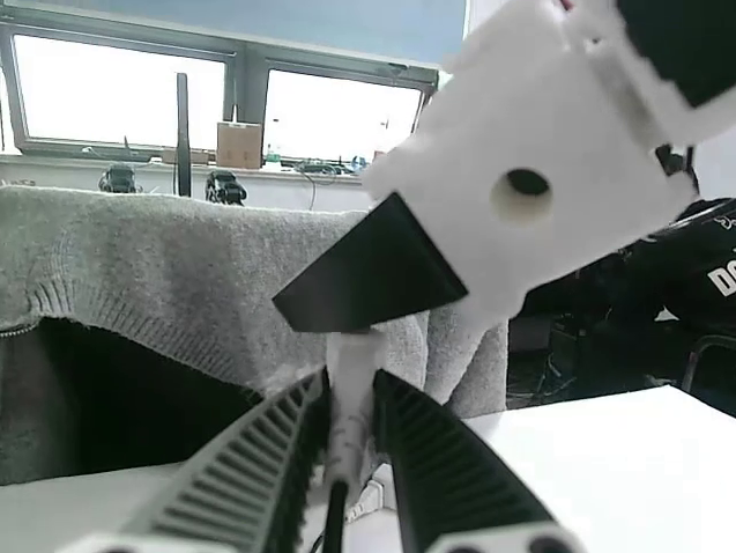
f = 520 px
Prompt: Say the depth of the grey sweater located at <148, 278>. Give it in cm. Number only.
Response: 41.7

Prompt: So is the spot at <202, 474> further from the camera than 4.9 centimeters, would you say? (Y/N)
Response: Y

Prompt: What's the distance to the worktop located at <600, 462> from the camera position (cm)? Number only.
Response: 52.8

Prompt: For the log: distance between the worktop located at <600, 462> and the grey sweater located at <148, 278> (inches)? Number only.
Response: 18.0

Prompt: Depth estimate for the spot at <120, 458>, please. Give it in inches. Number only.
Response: 20.0

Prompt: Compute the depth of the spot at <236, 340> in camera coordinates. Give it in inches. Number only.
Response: 16.9

